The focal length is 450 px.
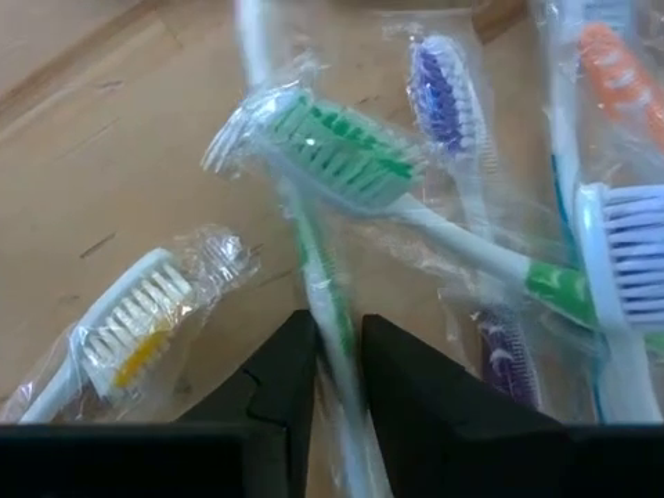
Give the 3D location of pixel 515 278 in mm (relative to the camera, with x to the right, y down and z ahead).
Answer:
(39, 6, 100)

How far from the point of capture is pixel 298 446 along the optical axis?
69mm

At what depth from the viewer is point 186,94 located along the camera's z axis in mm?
103

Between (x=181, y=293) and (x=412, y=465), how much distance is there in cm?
5.6

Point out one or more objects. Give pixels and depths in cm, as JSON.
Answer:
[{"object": "wrapped green toothbrush", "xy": [335, 152], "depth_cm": 8.7}]

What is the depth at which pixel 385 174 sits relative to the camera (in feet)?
0.289

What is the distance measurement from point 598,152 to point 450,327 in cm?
5.3

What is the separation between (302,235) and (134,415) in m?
0.056

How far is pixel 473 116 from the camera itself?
0.107 m

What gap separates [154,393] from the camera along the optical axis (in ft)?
0.321

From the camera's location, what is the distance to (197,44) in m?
0.104

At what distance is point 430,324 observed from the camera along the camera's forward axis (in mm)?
106

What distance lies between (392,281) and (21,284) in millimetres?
85

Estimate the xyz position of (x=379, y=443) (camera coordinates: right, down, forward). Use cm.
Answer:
(0.9, 3.9, 9.0)

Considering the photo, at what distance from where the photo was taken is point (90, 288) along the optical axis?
0.097 metres
